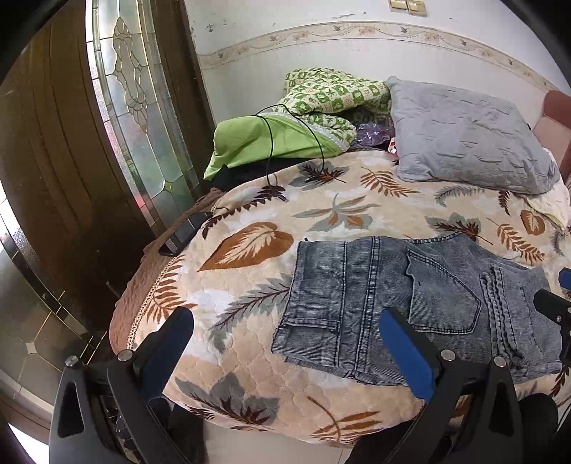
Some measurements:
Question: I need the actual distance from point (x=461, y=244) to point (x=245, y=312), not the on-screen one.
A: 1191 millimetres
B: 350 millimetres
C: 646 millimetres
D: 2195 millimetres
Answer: B

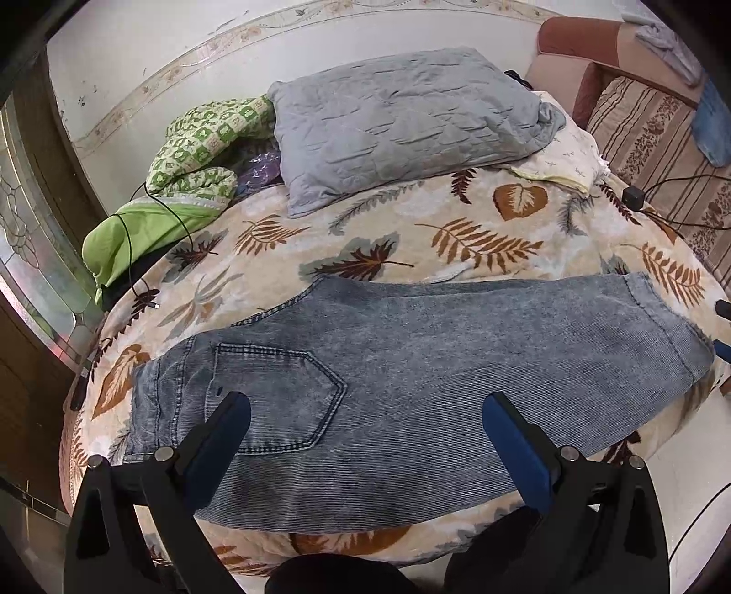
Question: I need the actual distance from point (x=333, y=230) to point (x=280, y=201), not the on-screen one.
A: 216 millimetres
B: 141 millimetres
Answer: A

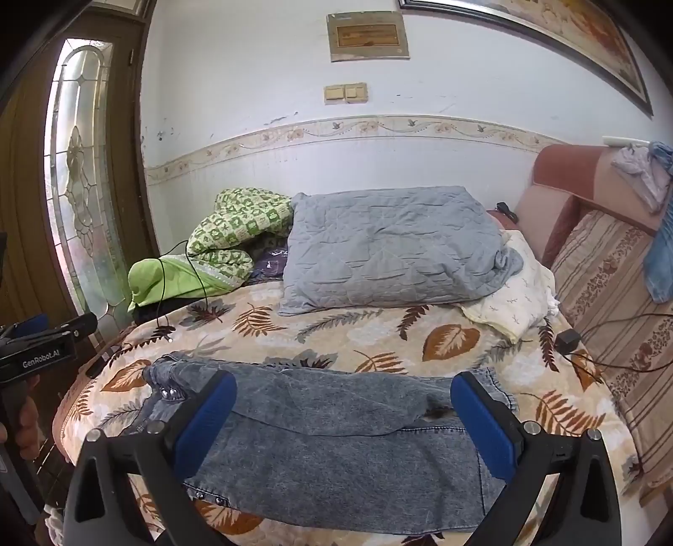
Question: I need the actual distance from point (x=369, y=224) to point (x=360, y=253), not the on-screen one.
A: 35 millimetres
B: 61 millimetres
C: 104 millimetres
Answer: C

